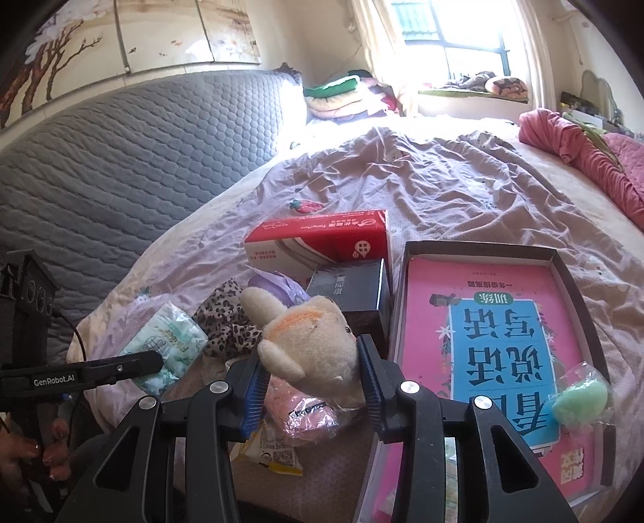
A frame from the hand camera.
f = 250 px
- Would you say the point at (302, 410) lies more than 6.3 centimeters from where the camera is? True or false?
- true
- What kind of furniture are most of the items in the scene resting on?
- A bed with rumpled sheets
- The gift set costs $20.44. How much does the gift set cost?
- The gift set costs $20.44.
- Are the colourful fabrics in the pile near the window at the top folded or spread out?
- They are folded and stacked in a pile.
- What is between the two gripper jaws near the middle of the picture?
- It is a small beige plush toy.
